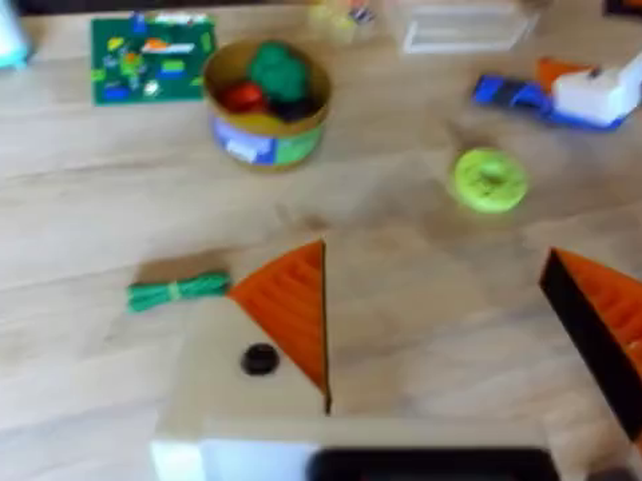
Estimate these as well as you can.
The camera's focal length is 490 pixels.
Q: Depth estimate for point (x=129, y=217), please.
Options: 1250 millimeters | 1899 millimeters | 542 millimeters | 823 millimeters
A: 542 millimeters
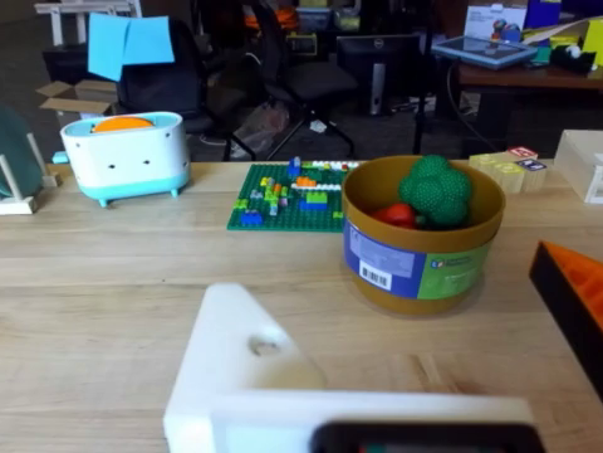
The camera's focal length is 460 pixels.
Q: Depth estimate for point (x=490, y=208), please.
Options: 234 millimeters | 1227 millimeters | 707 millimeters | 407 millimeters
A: 407 millimeters
